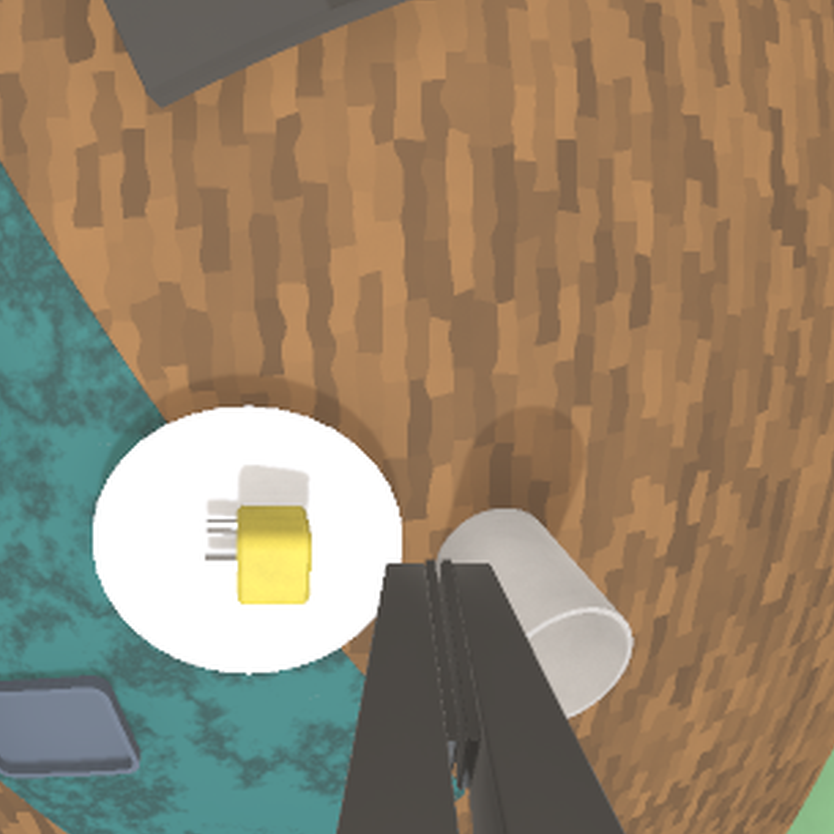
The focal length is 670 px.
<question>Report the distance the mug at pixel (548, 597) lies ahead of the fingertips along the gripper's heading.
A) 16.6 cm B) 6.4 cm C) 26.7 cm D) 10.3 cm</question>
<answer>A) 16.6 cm</answer>
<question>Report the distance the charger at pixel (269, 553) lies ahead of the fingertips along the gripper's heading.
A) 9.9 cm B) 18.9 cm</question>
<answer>B) 18.9 cm</answer>
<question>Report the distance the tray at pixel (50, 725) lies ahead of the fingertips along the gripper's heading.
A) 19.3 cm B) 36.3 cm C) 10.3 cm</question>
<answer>A) 19.3 cm</answer>
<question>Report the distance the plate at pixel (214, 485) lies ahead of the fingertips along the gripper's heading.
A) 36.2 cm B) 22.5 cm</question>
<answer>B) 22.5 cm</answer>
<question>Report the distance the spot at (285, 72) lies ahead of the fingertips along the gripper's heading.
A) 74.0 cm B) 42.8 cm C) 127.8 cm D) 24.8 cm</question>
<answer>D) 24.8 cm</answer>
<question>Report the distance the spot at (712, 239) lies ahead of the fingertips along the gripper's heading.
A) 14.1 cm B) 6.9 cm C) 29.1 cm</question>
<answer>C) 29.1 cm</answer>
